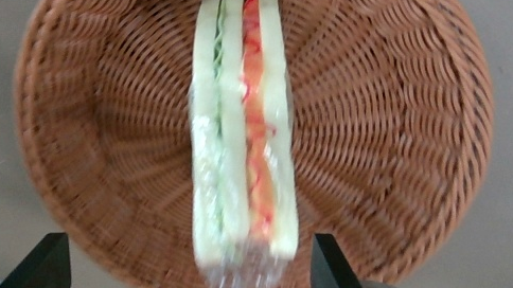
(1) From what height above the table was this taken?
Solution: 11.1 inches
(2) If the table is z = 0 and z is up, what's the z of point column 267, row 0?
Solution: 1.5 inches
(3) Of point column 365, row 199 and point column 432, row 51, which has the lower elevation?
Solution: point column 365, row 199
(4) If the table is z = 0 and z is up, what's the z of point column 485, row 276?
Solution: 0.0 inches
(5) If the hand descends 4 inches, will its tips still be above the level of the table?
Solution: yes
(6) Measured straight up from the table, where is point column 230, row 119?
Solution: 3.5 inches
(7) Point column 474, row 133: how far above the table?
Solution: 2.1 inches
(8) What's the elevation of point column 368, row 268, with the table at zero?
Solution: 1.8 inches
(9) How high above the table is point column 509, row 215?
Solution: 0.0 inches
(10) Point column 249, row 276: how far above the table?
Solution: 4.9 inches
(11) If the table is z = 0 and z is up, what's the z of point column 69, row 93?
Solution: 1.2 inches
